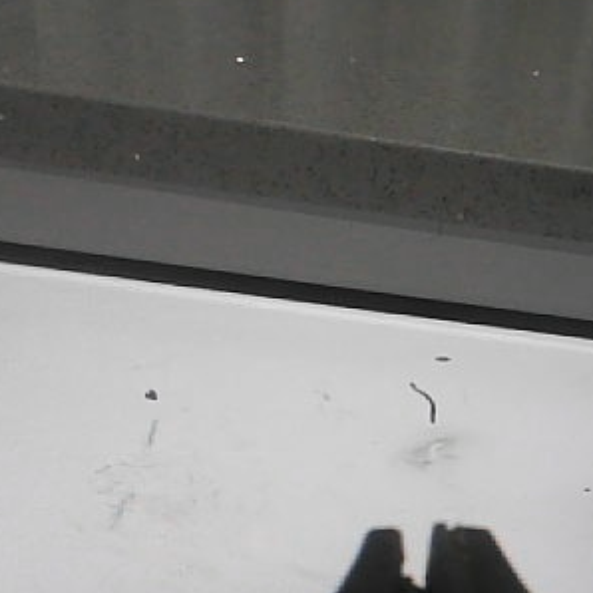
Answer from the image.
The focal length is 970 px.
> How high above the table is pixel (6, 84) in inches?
Approx. 3.7 inches
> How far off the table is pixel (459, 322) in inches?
Approx. 0.0 inches
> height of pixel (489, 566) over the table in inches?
Approx. 6.9 inches
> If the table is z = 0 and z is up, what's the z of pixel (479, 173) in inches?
Approx. 3.3 inches
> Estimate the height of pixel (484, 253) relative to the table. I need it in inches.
Approx. 1.6 inches
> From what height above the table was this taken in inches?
Approx. 9.7 inches
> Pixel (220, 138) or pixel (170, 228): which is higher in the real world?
Pixel (220, 138)
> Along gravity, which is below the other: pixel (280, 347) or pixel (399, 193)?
Pixel (280, 347)
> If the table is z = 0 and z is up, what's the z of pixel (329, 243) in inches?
Approx. 1.3 inches
